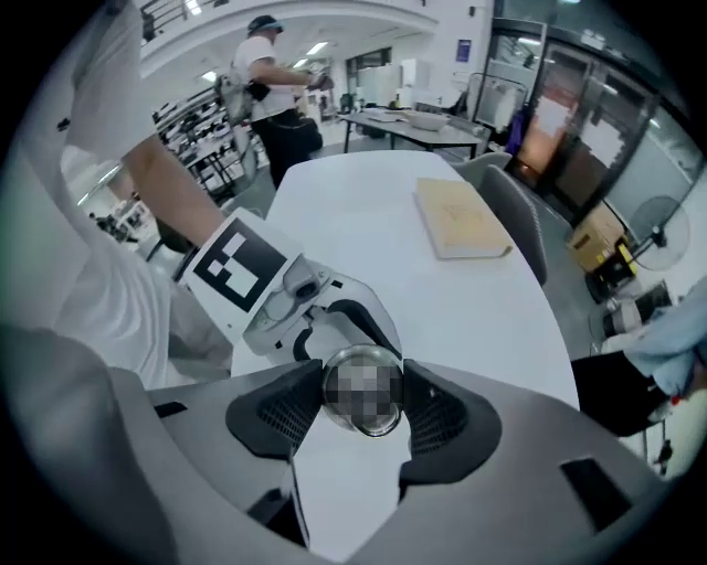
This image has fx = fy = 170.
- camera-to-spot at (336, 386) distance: 10.1cm
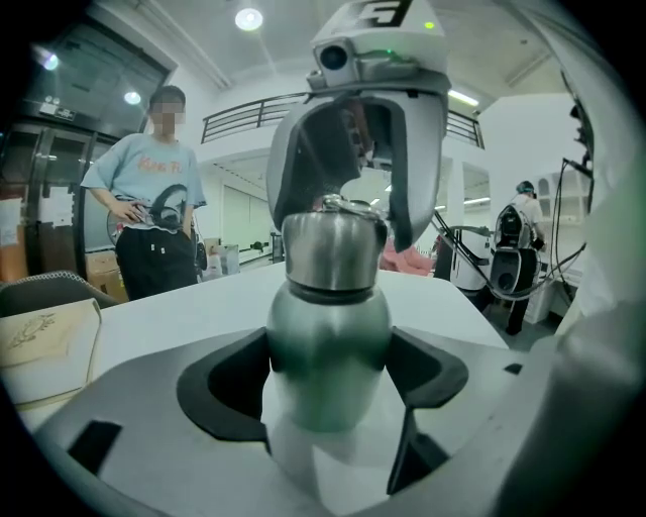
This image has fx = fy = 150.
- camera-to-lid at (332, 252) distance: 6.8cm
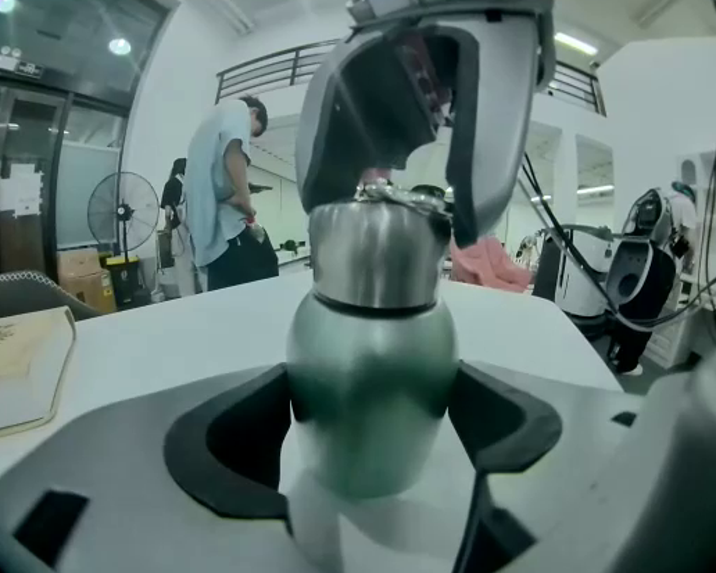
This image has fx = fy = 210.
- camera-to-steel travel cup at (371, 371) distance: 6.9cm
